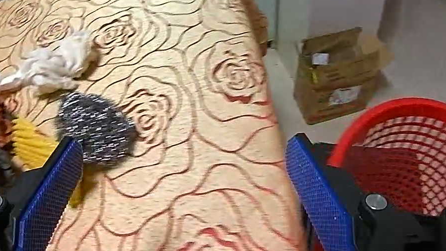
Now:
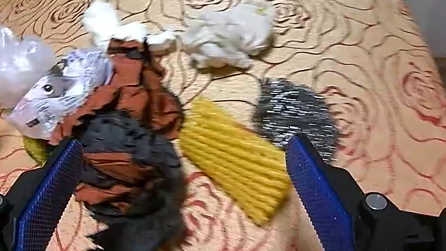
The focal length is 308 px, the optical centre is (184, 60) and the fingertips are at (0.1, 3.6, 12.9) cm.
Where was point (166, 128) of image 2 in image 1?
[8, 144]
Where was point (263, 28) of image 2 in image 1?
[80, 53]
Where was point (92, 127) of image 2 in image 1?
out of view
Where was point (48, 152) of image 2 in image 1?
out of view
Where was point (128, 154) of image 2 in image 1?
out of view
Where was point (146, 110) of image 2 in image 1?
out of view
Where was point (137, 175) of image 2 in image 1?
out of view
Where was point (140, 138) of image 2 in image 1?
out of view
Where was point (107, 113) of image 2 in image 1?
out of view
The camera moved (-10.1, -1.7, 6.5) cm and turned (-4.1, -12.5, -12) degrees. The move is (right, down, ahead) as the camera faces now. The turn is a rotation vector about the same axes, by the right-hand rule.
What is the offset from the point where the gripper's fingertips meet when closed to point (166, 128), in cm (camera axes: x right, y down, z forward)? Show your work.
Match in image 1: (8, 144)
Lens distortion: too large to triangulate
Depth ≈ 21.3 cm
Right of the camera = (x − centre x) × depth ÷ focal length = (166 − 184) × 21.3 ÷ 308 = -1.2 cm
Down from the camera = (y − centre y) × depth ÷ focal length = (128 − 60) × 21.3 ÷ 308 = 4.7 cm
Offset = (right, down, depth) − fingertips = (-1.2, 4.7, 21.3) − (0.1, 3.6, 12.9) = (-1.3, 1.1, 8.4) cm
Between the fingers? no
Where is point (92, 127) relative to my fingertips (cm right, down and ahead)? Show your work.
Match in image 1: out of view, so can't triangulate
Depth ≈ 15.1 cm
Right of the camera ≈ -4.7 cm
Down from the camera ≈ 3.5 cm
Offset = (right, down, depth) − fingertips = (-4.7, 3.5, 15.1) − (0.1, 3.6, 12.9) = (-4.8, -0.1, 2.2) cm
Between the fingers? no
